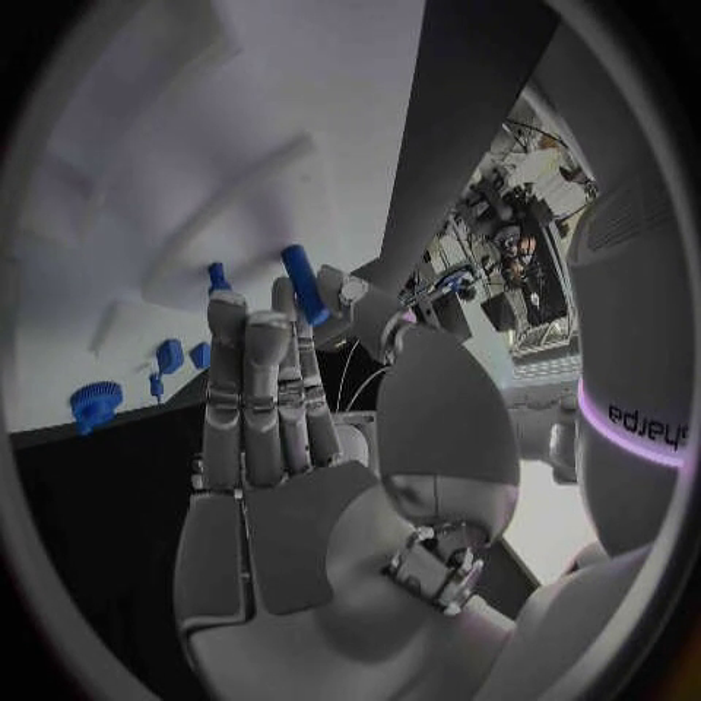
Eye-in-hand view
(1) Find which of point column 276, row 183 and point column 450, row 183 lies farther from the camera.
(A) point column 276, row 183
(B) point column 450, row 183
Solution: B
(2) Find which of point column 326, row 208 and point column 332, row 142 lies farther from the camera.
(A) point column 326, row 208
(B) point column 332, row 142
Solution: A
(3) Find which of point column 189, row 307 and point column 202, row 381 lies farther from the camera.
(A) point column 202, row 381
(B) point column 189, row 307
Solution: A
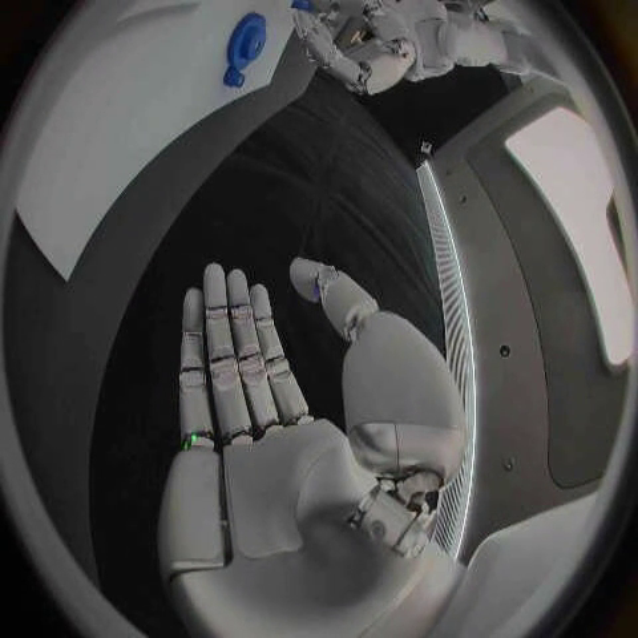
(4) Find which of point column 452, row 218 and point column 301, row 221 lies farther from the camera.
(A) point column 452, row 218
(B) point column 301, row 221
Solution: A
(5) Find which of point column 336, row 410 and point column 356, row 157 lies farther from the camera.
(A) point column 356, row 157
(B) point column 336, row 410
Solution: A
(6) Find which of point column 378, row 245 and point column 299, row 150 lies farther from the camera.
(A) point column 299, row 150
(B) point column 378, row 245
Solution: B
